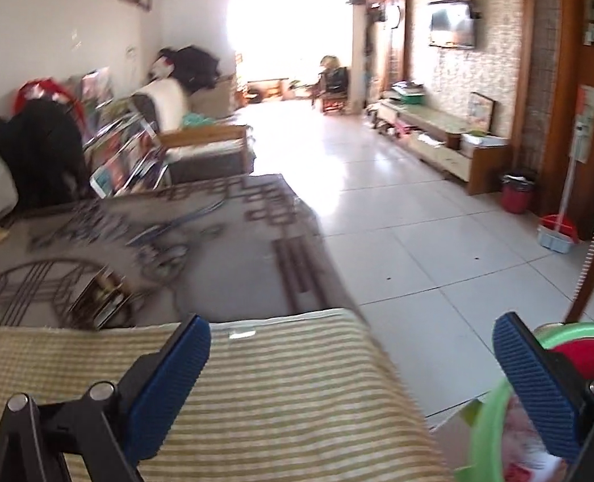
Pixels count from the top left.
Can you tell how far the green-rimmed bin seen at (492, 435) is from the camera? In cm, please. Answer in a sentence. From where the picture was taken, the green-rimmed bin seen at (492, 435) is about 18.0 cm away.
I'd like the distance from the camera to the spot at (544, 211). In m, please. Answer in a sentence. The distance from the camera to the spot at (544, 211) is 1.897 m.
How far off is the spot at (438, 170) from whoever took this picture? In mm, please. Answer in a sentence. The spot at (438, 170) has a depth from the camera of 2750 mm.
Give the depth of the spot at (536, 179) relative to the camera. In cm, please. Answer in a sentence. The distance between the lens and the spot at (536, 179) is 194.0 cm.
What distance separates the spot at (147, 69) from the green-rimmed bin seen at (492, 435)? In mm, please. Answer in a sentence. The vector from the spot at (147, 69) to the green-rimmed bin seen at (492, 435) has a length of 3297 mm.
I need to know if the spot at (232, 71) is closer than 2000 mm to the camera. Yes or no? No.
